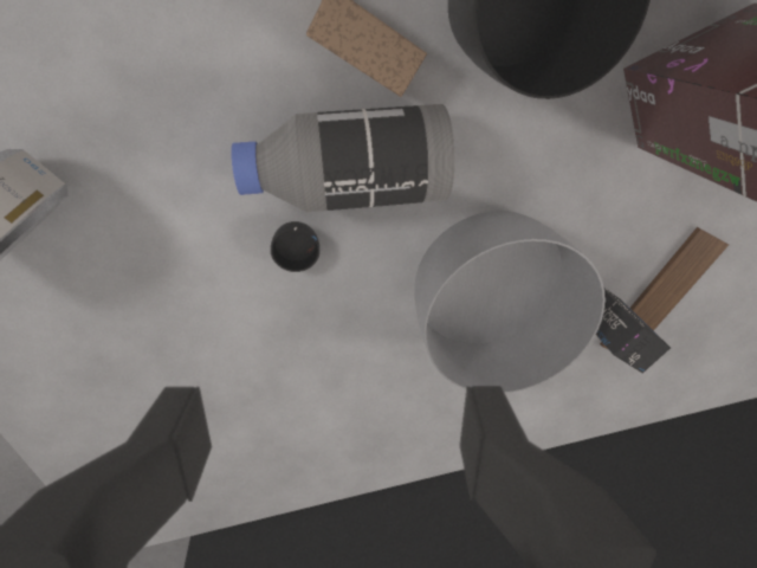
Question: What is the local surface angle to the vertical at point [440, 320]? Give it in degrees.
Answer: 90

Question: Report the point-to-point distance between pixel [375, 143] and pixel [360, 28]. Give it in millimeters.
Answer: 59

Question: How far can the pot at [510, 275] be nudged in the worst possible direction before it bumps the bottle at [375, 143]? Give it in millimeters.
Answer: 32

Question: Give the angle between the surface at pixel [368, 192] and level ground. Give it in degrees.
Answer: 24

